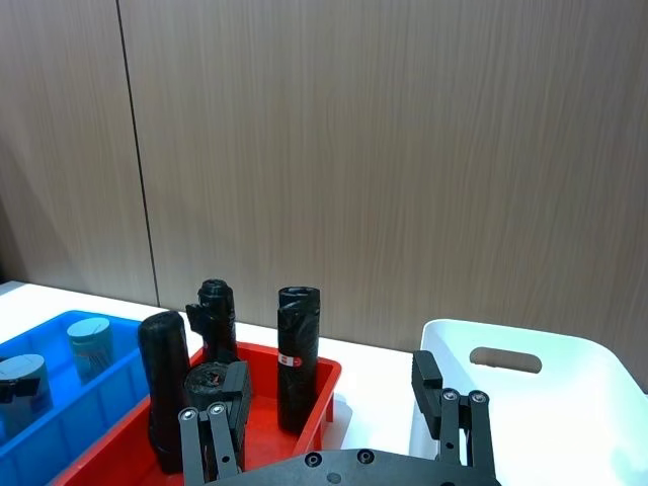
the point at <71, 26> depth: 62 centimeters
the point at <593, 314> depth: 52 centimeters
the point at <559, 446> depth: 43 centimeters
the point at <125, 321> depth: 55 centimeters
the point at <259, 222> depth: 63 centimeters
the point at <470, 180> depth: 52 centimeters
